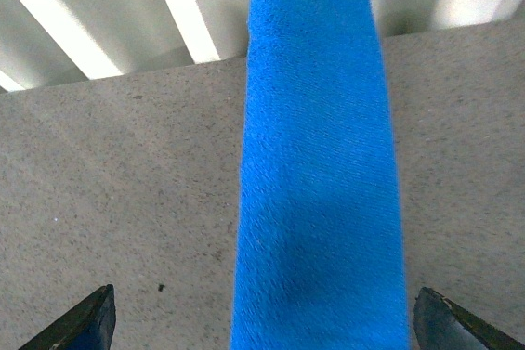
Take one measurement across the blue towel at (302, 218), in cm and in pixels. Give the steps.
Actual size ≈ 8.8 cm
Edges: (240, 218), (400, 218)
Size in pixels = 400 - 240 = 160 px
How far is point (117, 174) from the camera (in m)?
0.440
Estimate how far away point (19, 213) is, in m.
0.458
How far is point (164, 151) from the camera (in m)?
0.434
